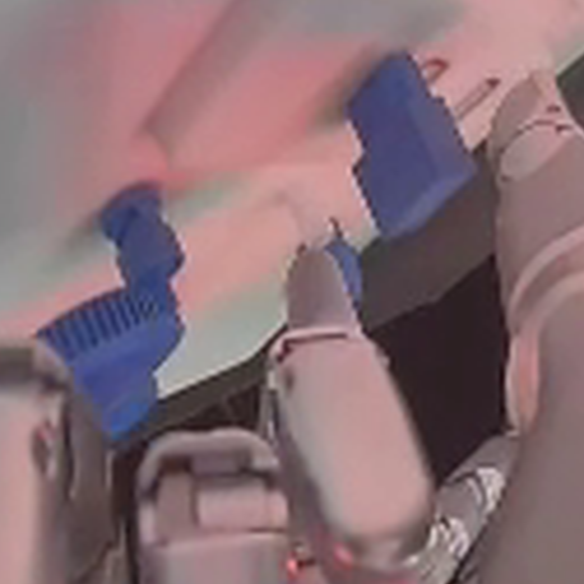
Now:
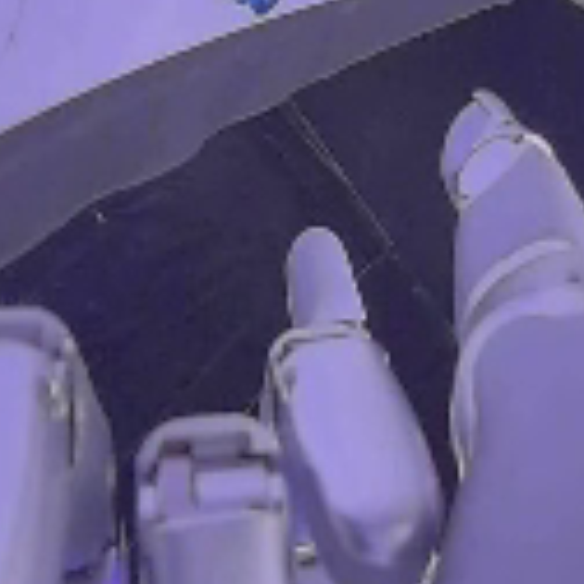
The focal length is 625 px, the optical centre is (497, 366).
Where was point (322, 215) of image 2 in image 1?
hidden
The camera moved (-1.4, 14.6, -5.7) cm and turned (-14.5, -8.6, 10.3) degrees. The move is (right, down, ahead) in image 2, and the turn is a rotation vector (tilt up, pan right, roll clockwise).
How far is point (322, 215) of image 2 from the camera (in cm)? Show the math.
In image 1: hidden, so can't triangulate
Estimated depth ≈ 87.0 cm
